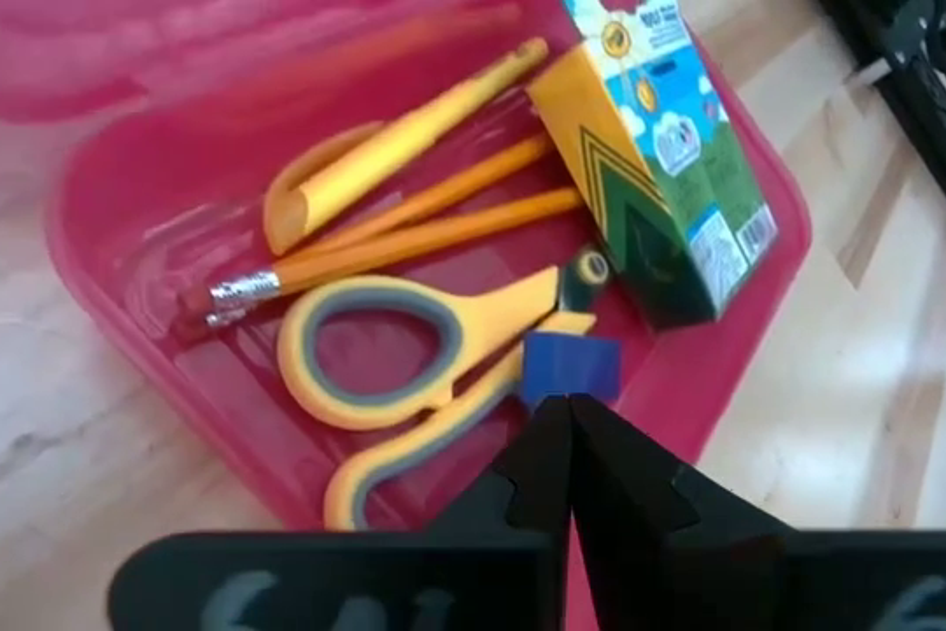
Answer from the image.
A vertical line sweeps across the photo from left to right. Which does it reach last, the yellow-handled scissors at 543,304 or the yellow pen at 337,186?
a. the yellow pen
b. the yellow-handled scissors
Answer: b
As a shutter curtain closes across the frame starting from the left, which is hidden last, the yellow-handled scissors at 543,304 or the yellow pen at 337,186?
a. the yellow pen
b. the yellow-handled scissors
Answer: b
